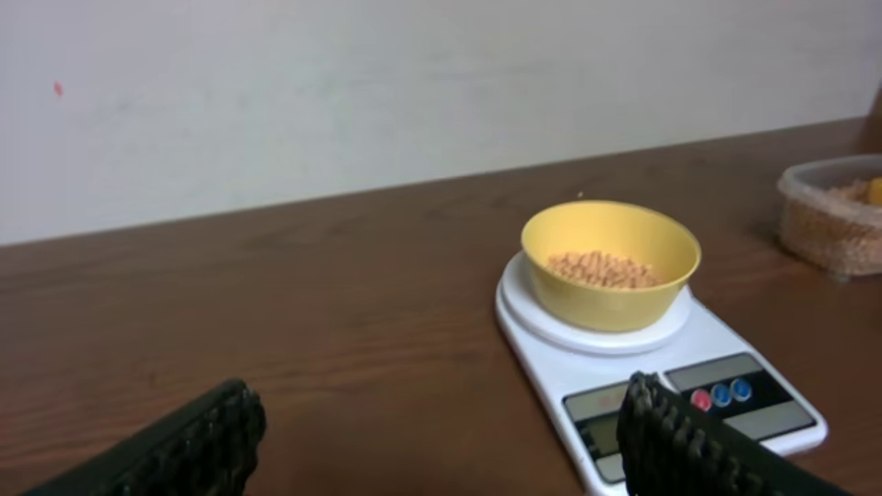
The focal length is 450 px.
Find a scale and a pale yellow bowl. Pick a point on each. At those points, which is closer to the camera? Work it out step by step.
Scale: pixel (580, 363), depth ≈ 29.9 cm
Pale yellow bowl: pixel (623, 229), depth ≈ 36.1 cm
Depths: 29.9 < 36.1
Answer: scale
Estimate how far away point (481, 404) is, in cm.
30.1
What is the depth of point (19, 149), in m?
0.488
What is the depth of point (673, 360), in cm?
29.9
